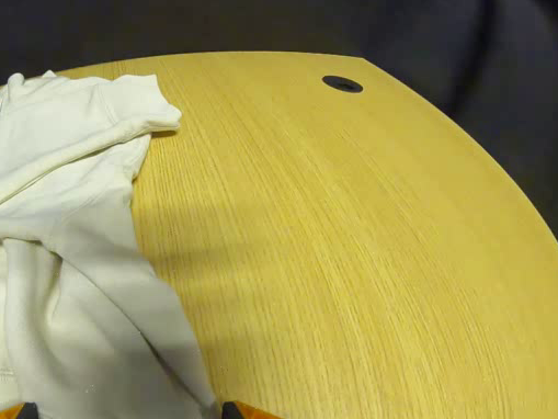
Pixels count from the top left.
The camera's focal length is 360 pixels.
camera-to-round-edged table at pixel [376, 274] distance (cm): 23
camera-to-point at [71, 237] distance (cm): 18
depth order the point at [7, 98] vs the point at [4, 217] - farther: point at [7, 98]
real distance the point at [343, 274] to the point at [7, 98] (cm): 45
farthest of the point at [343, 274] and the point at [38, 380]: point at [343, 274]
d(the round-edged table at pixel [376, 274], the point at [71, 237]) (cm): 20
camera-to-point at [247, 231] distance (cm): 24
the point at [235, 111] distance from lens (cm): 36
